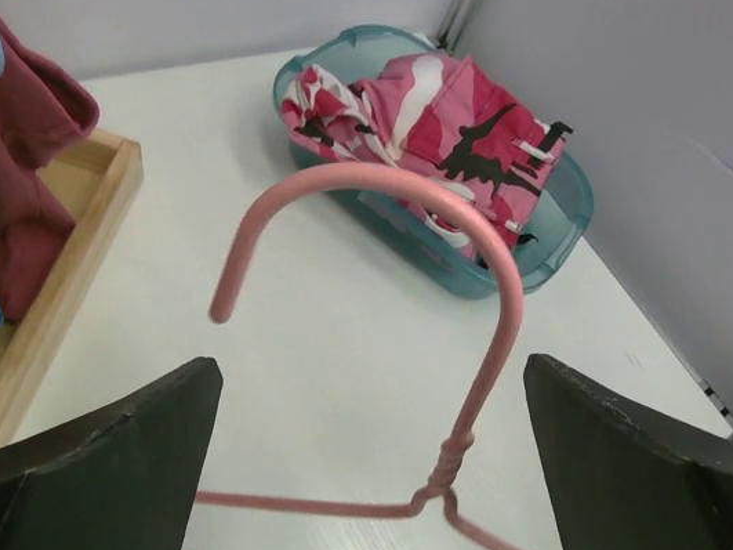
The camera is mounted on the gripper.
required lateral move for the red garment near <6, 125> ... left
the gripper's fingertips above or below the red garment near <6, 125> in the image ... below
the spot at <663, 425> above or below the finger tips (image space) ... below
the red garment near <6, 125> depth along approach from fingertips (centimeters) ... 20.0
